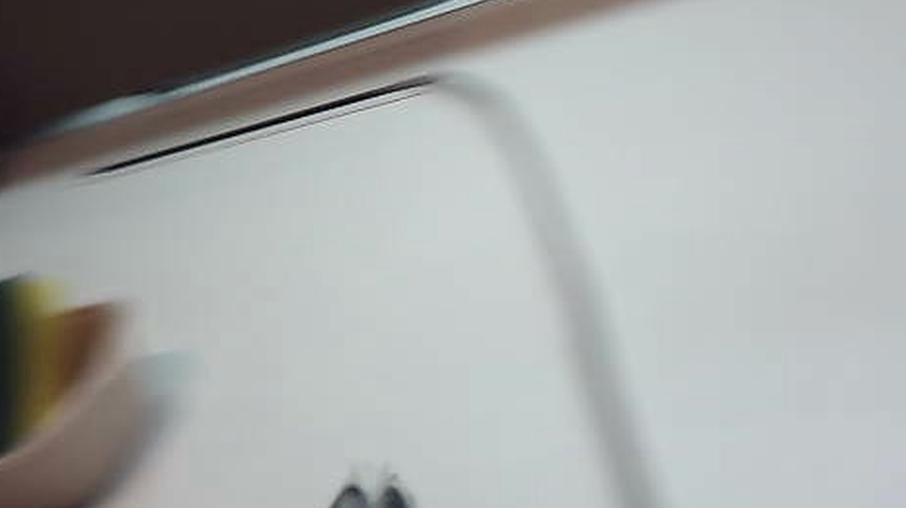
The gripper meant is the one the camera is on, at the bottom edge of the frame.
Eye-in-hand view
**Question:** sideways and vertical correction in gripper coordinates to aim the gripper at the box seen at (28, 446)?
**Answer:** It's 17.2 cm to the left and 21.8 cm down.

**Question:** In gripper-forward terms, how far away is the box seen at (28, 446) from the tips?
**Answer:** 19.1 cm or so.

